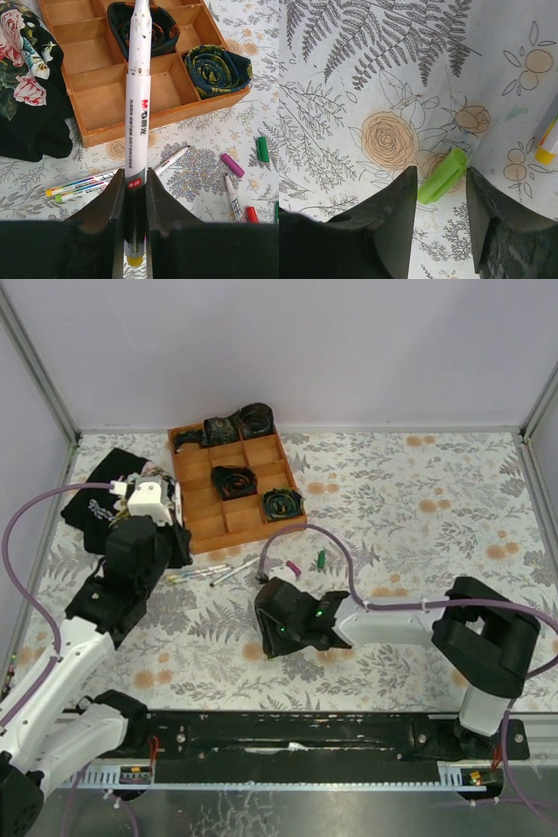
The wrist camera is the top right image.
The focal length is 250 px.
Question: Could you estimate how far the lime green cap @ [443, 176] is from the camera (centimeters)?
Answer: That's 15 cm.

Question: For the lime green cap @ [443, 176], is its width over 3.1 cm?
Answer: No

